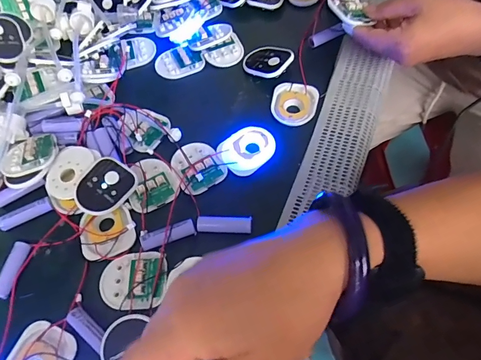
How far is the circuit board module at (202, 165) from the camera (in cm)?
38.6
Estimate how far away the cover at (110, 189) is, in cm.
37.5
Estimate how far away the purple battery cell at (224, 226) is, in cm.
35.5
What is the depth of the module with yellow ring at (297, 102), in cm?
42.2
